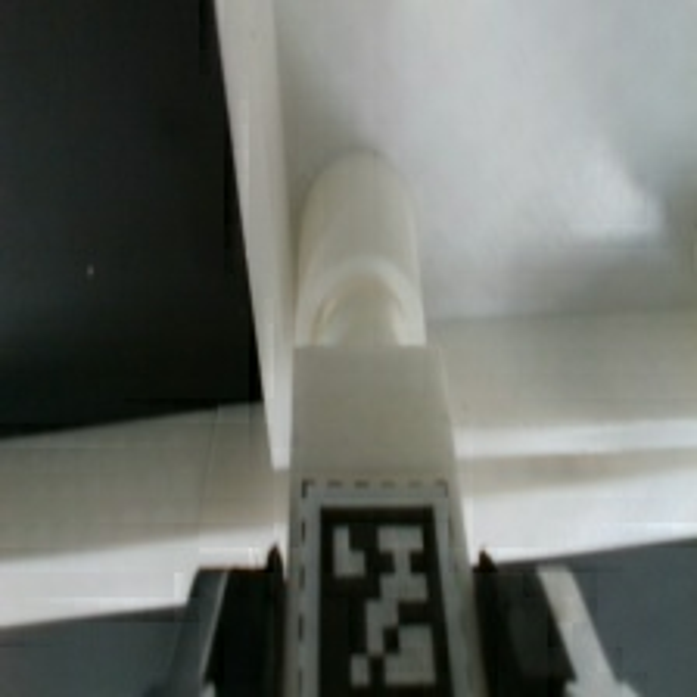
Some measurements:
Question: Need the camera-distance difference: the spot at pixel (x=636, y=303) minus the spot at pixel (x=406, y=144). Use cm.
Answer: 2.3 cm

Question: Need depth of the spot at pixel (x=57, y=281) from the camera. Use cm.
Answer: 14.9 cm

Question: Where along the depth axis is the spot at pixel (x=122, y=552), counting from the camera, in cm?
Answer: 15.1 cm

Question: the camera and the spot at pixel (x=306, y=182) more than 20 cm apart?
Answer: Nope

